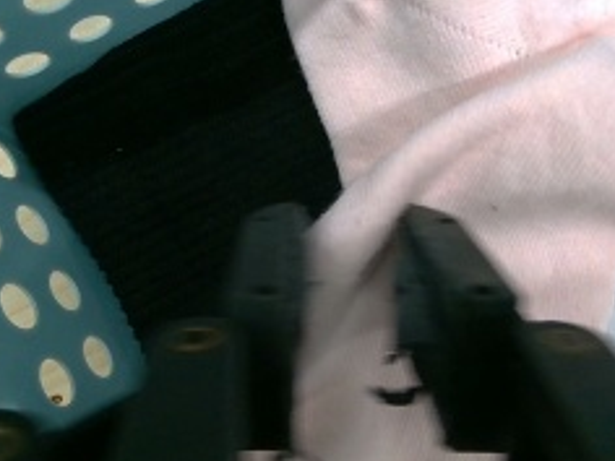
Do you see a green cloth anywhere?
nope
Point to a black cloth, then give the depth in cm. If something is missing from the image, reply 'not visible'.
x=181, y=186, 12.5 centimeters
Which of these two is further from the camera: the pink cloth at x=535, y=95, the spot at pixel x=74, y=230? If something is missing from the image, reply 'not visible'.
the spot at pixel x=74, y=230
